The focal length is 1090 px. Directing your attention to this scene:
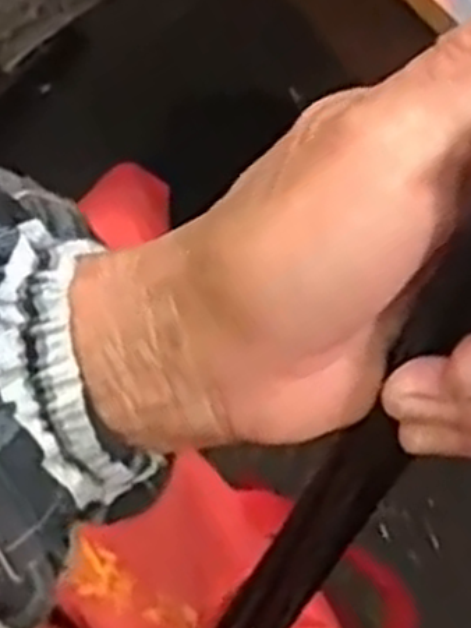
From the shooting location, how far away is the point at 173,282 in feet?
0.776

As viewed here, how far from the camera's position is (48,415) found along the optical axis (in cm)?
25.1

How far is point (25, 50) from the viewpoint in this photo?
4.109 ft

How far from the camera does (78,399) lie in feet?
0.825

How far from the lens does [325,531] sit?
13.36 inches

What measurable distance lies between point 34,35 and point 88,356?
1068 mm

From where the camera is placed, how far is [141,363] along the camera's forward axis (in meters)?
0.245

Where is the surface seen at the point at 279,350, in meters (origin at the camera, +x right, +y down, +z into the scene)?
(0.010, 0.008, 0.236)

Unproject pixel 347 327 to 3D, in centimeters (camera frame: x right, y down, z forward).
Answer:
(2.5, 0.3, 23.7)

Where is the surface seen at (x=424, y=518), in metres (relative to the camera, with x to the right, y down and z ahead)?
(0.193, 0.207, 1.117)

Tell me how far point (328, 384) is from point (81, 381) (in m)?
0.056

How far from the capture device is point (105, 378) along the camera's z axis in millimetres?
251

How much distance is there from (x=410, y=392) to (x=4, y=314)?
92 millimetres

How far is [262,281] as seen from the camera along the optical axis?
0.738 feet

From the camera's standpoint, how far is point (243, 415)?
0.249 meters
